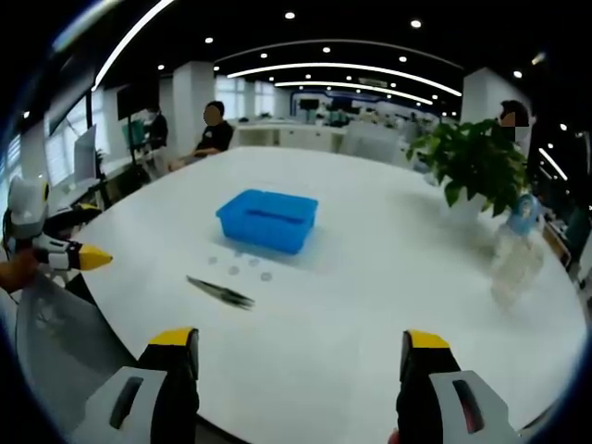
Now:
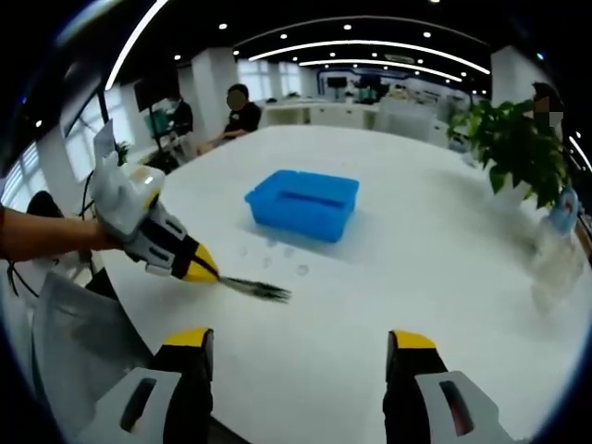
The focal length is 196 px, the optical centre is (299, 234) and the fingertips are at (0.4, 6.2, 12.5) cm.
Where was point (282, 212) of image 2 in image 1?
[248, 227]
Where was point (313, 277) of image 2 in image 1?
[277, 284]
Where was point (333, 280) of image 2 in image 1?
[294, 287]
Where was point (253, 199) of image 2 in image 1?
[223, 214]
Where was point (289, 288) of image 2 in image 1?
[252, 297]
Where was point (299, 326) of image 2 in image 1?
[264, 327]
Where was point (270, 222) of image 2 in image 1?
[238, 235]
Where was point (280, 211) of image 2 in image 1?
[247, 226]
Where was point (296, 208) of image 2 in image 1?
[261, 224]
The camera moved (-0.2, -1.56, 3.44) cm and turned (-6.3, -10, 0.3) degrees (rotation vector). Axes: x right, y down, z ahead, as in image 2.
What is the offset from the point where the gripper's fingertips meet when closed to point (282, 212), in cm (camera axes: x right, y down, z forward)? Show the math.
In image 1: (248, 227)
Lens distortion: small
With the camera's turn undone = (248, 227) rotated by (6.3, 10, -0.3) degrees = (283, 206)
Shift in y = 206 - 212 = -6 px, too small to triangulate
Estimated depth ~ 30.8 cm
Right of the camera = (x - centre x) * depth / focal length = (282 - 299) * 30.8 / 196 = -2.7 cm
Down from the camera = (y - centre y) * depth / focal length = (212 - 234) * 30.8 / 196 = -3.5 cm
Offset = (right, down, depth) - fingertips = (-2.7, -3.5, 30.8) - (0.4, 6.2, 12.5) = (-3.1, -9.7, 18.3) cm
Between the fingers? no
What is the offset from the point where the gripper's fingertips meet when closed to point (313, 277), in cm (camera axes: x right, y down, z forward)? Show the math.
In image 1: (277, 284)
Lens distortion: too large to triangulate
Estimated depth ~ 25.8 cm
Right of the camera = (x - centre x) * depth / focal length = (313 - 299) * 25.8 / 196 = 1.8 cm
Down from the camera = (y - centre y) * depth / focal length = (277 - 234) * 25.8 / 196 = 5.7 cm
Offset = (right, down, depth) - fingertips = (1.8, 5.7, 25.8) - (0.4, 6.2, 12.5) = (1.4, -0.5, 13.3) cm
Between the fingers? no
